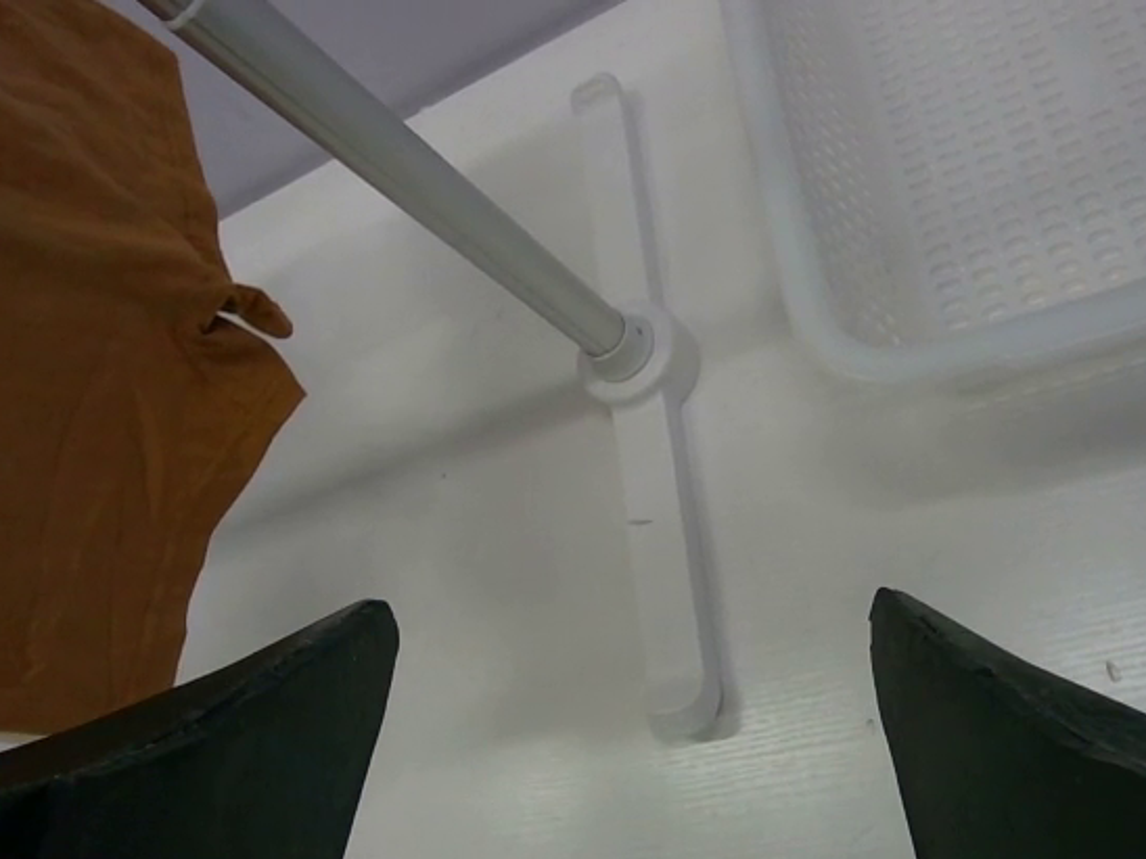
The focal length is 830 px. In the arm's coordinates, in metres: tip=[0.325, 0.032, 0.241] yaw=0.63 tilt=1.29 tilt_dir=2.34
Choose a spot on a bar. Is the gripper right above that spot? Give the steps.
Bar: pixel (247, 40)
Going straight down, the gripper lands at: (884, 738)
Offset right in the picture ≈ -0.103 m
Offset up in the picture ≈ 0.168 m
Picture right, in the arm's axes = (cos(yaw), sin(yaw)) = (cos(0.63), sin(0.63)) = (0.808, 0.589)
Picture up, in the arm's axes = (-sin(yaw), cos(yaw)) = (-0.589, 0.808)
Move = offset right × picture right + offset up × picture up = -0.103 × (0.808, 0.589) + 0.168 × (-0.589, 0.808) = (-0.182, 0.075) m
Goal = tip + move = (0.325, 0.032) + (-0.182, 0.075) = (0.143, 0.107) m
Length of the move = √((-0.182)² + 0.075²) = 0.197 m
Lined up (within 0.02 m)? 0.197 ≥ 0.02, so no
